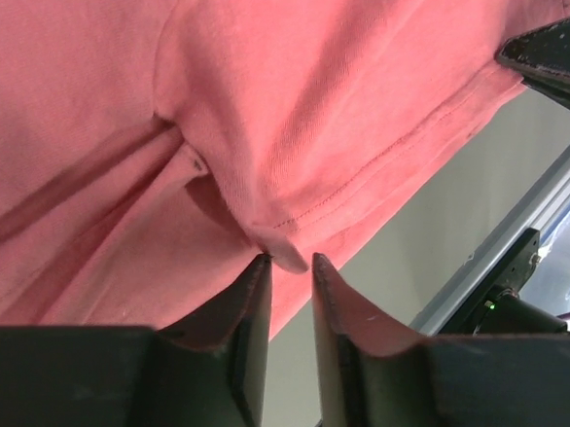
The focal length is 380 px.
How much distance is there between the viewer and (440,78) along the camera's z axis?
18.4 centimetres

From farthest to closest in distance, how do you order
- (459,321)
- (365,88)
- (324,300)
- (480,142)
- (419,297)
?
(459,321)
(419,297)
(480,142)
(365,88)
(324,300)

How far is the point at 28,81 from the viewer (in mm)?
88

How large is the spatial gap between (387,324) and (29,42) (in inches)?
4.00

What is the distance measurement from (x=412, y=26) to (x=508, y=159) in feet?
0.59

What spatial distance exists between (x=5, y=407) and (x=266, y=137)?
0.354 feet

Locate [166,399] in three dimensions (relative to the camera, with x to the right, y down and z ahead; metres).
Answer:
(-0.011, 0.017, 0.036)

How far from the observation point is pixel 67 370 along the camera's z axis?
0.03 m

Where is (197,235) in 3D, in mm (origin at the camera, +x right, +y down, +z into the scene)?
(-31, 8, 134)

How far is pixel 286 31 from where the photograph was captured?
119 millimetres

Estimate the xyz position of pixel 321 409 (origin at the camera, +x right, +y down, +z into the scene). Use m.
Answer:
(0.007, 0.040, 0.077)

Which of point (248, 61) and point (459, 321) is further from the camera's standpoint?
point (459, 321)

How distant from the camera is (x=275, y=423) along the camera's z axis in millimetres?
226

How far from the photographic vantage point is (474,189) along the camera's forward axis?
0.890ft

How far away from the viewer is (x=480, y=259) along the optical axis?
1.087 ft

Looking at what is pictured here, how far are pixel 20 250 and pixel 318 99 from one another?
0.10 m

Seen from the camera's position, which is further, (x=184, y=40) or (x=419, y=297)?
(x=419, y=297)

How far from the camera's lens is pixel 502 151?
0.28 meters

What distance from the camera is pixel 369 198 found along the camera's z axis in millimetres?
177

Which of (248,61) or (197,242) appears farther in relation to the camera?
(197,242)

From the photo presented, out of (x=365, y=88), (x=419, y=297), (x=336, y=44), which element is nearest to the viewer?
(x=336, y=44)

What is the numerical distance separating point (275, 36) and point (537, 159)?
307mm

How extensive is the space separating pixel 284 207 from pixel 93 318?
0.08 metres
